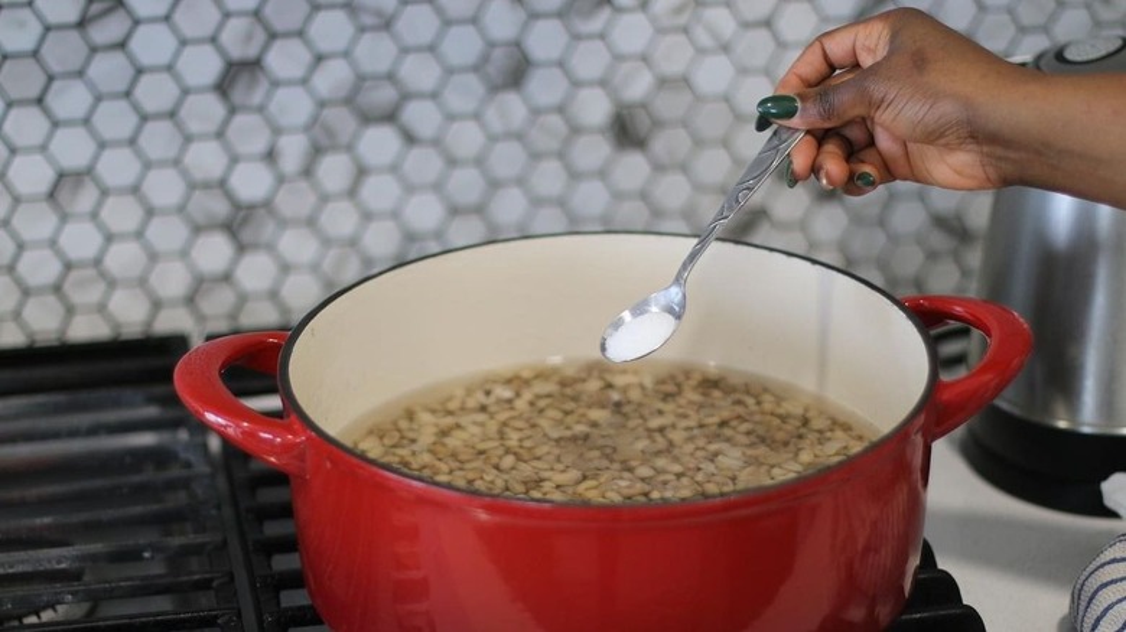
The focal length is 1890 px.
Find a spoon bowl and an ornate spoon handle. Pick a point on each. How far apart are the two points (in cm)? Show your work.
Spoon bowl: pixel (644, 325), depth ≈ 76.6 cm
Ornate spoon handle: pixel (744, 191), depth ≈ 72.9 cm
Gap across the image ≈ 6.4 cm
Depth gap = 76.6 − 72.9 = 3.7 cm
Straight-line distance = √(gap across the image² + depth gap²) = √(6.4² + 3.7²) = 7.4 cm
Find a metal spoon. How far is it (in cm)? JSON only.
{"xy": [671, 297], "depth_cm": 75.3}
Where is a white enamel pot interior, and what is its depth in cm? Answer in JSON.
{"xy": [576, 309], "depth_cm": 80.2}
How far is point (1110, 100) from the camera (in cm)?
66.1
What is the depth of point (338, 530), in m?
0.626
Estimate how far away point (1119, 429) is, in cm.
77.6
